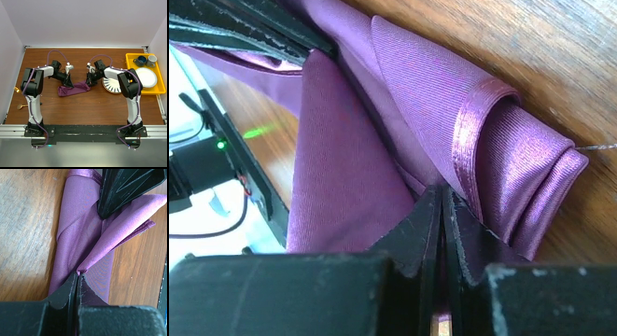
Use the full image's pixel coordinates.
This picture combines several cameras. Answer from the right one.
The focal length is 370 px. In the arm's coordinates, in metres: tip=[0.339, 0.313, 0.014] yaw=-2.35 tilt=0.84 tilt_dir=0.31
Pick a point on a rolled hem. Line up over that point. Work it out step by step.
Rolled hem: pixel (466, 137)
Going straight down, the gripper lands at: (443, 192)
Gap right in the picture ≈ 0.026 m
Gap up in the picture ≈ 0.042 m
Picture right, in the arm's axes = (cos(yaw), sin(yaw)) = (cos(-2.35), sin(-2.35)) = (-0.703, -0.711)
Picture up, in the arm's axes = (-sin(yaw), cos(yaw)) = (0.711, -0.703)
Move = gap right × picture right + gap up × picture up = 0.026 × (-0.703, -0.711) + 0.042 × (0.711, -0.703) = (0.012, -0.048) m
Goal = tip + move = (0.339, 0.313) + (0.012, -0.048) = (0.351, 0.265) m
Distance to move = √(0.012² + (-0.048)²) = 0.049 m
Lined up already (within 0.02 m)? 0.049 ≥ 0.02, so no
